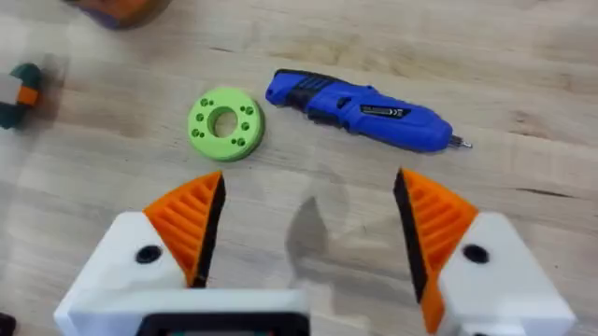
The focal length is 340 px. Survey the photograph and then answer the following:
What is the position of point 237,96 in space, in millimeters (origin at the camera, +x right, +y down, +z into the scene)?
(-77, -79, 404)

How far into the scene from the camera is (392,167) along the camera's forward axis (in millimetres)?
384

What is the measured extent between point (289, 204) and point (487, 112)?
245 millimetres

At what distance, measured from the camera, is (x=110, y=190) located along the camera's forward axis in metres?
0.426

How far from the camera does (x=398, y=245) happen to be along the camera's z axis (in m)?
0.368

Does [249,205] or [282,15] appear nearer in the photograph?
[249,205]

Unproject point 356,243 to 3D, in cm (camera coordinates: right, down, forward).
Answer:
(5.7, 8.8, 37.5)

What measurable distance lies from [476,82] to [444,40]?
6.3 centimetres

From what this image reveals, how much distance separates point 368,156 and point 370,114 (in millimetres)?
56

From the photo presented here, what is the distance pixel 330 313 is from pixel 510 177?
0.241 metres

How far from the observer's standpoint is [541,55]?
38.5 cm

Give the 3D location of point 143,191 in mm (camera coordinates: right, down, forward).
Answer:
(-196, 36, 420)

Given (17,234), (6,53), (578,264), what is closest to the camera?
(578,264)

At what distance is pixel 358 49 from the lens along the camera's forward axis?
416mm

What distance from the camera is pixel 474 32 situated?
400mm

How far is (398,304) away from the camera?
14.07 inches

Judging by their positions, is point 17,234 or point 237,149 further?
point 17,234

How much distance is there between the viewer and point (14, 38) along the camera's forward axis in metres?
0.492

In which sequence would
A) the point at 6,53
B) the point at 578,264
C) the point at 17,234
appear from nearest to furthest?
the point at 578,264 < the point at 17,234 < the point at 6,53

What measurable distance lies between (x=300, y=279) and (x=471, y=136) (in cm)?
24.7

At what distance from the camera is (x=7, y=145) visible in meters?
0.459

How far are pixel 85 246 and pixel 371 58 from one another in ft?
1.367

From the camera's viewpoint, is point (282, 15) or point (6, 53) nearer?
point (282, 15)
